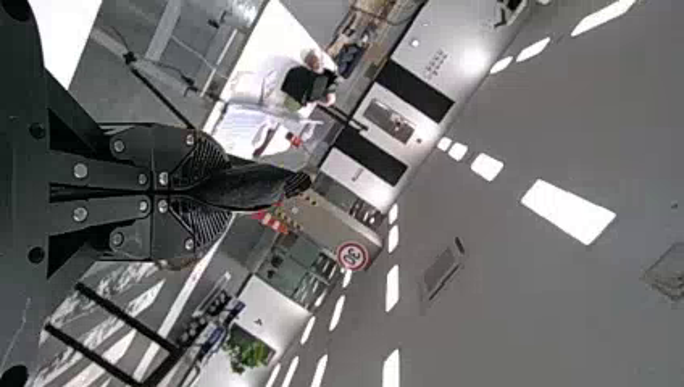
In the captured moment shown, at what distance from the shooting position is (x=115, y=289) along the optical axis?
291.9 cm

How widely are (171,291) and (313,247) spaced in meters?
5.664

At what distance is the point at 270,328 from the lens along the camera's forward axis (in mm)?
9931

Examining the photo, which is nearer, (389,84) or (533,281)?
(533,281)

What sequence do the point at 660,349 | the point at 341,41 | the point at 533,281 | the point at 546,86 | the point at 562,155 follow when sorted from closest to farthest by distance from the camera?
the point at 660,349
the point at 533,281
the point at 562,155
the point at 341,41
the point at 546,86

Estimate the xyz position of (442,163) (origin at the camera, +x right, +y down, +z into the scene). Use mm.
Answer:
(2236, -639, 7779)

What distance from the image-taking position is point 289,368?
8.184 metres

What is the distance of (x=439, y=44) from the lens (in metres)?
9.155

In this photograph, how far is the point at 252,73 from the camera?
3.648 ft

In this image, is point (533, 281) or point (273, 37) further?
point (533, 281)

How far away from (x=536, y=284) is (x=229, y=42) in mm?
2692

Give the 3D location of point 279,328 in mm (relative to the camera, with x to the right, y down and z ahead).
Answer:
(-1797, 3913, 10002)

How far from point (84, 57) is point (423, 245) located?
4.947 m

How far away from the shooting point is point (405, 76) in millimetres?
9405

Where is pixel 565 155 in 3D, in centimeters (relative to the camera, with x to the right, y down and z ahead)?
(212.4, -35.0, 330.0)

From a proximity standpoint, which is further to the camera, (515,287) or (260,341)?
(260,341)

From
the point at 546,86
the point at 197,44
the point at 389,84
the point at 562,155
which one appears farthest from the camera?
the point at 389,84

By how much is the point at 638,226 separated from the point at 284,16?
227.4 cm

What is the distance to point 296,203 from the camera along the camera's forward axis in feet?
26.520

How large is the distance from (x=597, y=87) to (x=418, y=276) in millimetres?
3052

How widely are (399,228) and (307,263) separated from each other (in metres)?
3.632

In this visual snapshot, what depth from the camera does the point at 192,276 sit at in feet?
16.707

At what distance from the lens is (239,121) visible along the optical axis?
1.228 meters
